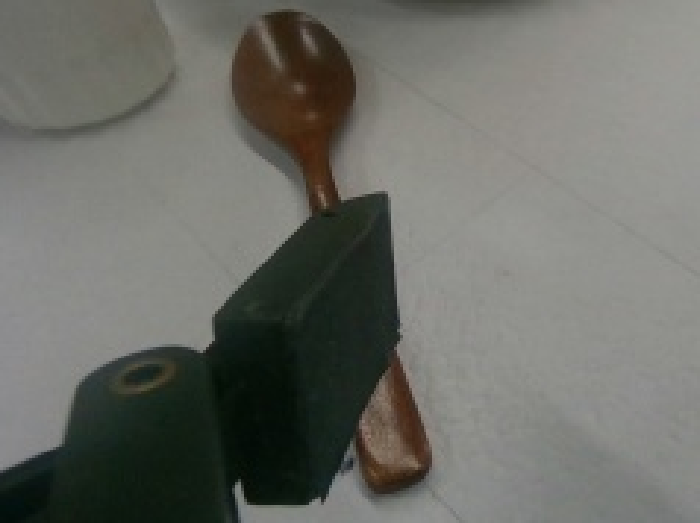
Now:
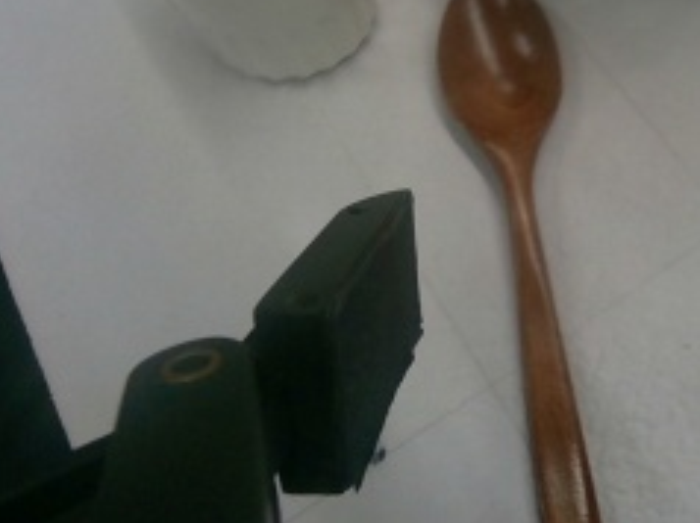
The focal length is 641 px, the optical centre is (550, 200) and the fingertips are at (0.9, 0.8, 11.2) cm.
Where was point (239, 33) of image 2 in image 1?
[14, 68]
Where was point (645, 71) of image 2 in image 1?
[437, 75]
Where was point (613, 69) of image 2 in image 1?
[407, 77]
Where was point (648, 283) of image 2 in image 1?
[459, 229]
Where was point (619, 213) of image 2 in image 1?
[424, 180]
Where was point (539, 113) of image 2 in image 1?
[335, 110]
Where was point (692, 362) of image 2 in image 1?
[514, 287]
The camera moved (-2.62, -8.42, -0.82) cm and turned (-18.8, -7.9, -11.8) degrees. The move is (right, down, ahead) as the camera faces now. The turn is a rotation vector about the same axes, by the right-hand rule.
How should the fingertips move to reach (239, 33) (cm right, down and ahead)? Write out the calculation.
Same point in image 1: (14, 68)
Lens distortion: small
Corrected for the turn = (14, 68) rotated by (18.8, 7.9, 11.8) degrees = (142, -258)
Disparity in y = -258 - 33 = -291 px
Pixels from centre = -258 - 200 = -458 px
Depth = (focal length · move down - pixels from centre · move ahead) / disparity = (641 · (-8.42) - (-458) · (-0.82)) / (-291) = (-5397.22 - 375.56) / (-291) = -5772.78 / (-291) = 19.8 cm
Right of the camera = (x - centre x) · depth / focal length = (239 - 550) · 19.8 / 641 = -9.6 cm
Down from the camera = (y - centre y) · depth / focal length = (33 - 200) · 19.8 / 641 = -5.2 cm
Offset = (right, down, depth) - fingertips = (-9.6, -5.2, 19.8) - (0.9, 0.8, 11.2) = (-10.5, -6.0, 8.6) cm
Between the fingers? no
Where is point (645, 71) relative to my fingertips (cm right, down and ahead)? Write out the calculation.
Same point in image 1: (437, 75)
Lens distortion: small
Corrected for the turn = (437, 75) rotated by (18.8, 7.9, 11.8) degrees = (572, -178)
Disparity in y = -178 - 71 = -249 px
Pixels from centre = -178 - 200 = -378 px
Depth = (focal length · move down - pixels from centre · move ahead) / disparity = (641 · (-8.42) - (-378) · (-0.82)) / (-249) = (-5397.22 - 309.96) / (-249) = -5707.18 / (-249) = 22.9 cm
Right of the camera = (x - centre x) · depth / focal length = (645 - 550) · 22.9 / 641 = 3.4 cm
Down from the camera = (y - centre y) · depth / focal length = (71 - 200) · 22.9 / 641 = -4.6 cm
Offset = (right, down, depth) - fingertips = (3.4, -4.6, 22.9) - (0.9, 0.8, 11.2) = (2.5, -5.4, 11.7) cm
Between the fingers? no
